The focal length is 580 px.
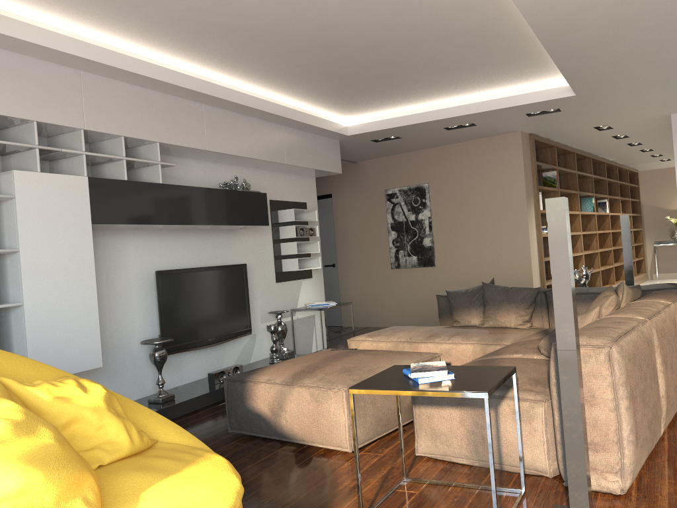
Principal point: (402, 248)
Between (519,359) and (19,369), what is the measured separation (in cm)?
242

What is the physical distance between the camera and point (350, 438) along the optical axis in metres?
3.21

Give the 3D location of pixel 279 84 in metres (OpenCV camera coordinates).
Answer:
(-1.10, -1.47, 5.22)

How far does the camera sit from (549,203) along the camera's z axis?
2215 mm

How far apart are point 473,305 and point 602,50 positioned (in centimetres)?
225

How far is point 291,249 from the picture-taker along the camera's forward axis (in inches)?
250

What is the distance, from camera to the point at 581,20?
3741 mm

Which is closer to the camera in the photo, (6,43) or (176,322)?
(6,43)

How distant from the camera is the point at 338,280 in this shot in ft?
29.9

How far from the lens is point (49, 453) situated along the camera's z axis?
59.2 inches

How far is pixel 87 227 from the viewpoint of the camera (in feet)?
12.7

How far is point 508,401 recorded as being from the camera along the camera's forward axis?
9.11ft

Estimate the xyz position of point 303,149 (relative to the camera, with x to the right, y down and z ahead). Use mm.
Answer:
(-1069, -1067, 6310)

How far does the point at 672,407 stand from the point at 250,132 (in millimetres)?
4209

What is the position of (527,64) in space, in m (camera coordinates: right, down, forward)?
(1.12, -1.65, 5.21)

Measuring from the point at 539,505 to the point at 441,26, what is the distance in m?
3.18

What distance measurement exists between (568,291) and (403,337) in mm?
2759

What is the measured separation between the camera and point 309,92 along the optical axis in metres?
5.54

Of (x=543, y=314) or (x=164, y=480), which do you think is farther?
(x=543, y=314)

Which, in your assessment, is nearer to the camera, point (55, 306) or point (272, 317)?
point (55, 306)

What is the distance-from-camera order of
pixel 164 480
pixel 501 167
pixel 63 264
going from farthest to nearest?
pixel 501 167, pixel 63 264, pixel 164 480

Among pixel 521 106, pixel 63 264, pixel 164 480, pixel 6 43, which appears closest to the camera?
pixel 164 480

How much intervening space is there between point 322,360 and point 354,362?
24cm
